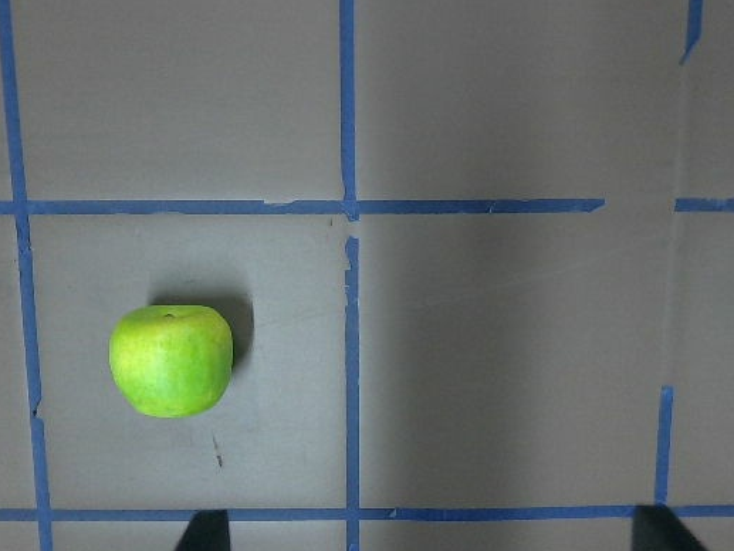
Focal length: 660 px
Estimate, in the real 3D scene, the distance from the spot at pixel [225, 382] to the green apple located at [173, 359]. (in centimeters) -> 4.3 centimeters.
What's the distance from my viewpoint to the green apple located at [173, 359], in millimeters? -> 441 millimeters.
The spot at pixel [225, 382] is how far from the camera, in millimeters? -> 468 millimeters.
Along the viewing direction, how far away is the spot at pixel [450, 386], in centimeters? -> 50.5 centimeters.
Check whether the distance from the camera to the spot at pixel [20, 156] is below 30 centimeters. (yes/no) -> No.
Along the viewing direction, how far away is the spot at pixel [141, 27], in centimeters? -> 45.5 centimeters.
